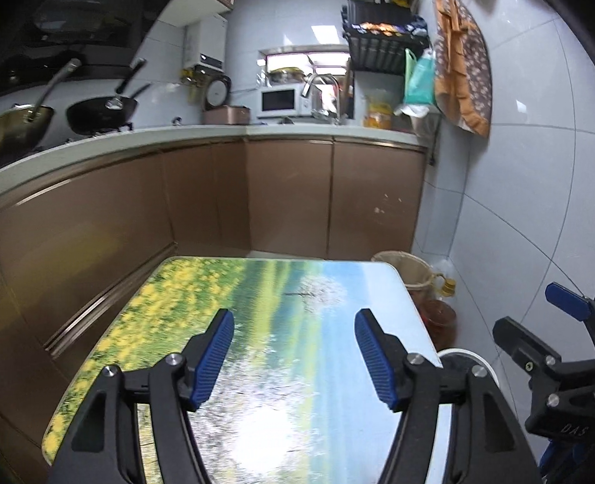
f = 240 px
[request] Along the viewing direction, how far away is pixel (361, 432)? Measure in metres. Format: JSON
[reply] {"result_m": 0.201}
[request] Estimate the camera's range to pixel (250, 79). Measure in metres. Format: JSON
[reply] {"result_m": 1.461}
[request] Depth to pixel (310, 390), please. Measure in metres. Format: JSON
[reply] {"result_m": 0.262}
[request] What distance is pixel (486, 290) from the camera at? Measure in metres. Format: JSON
[reply] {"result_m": 0.564}
[request] Say the depth of pixel (265, 241). Measure in metres. Format: JSON
[reply] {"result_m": 1.351}
